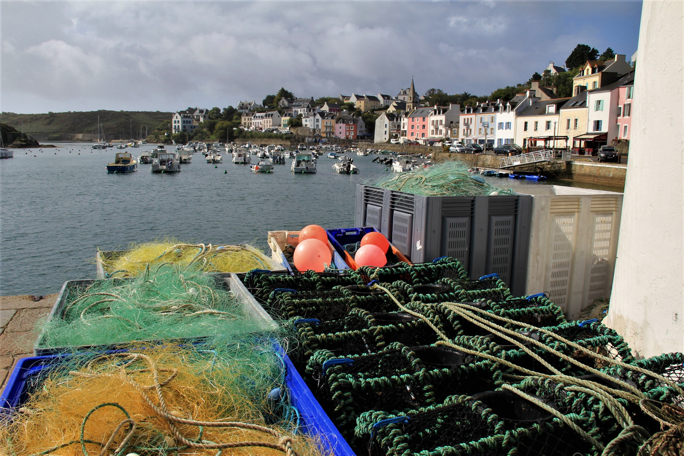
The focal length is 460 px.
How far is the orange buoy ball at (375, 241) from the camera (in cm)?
576.6
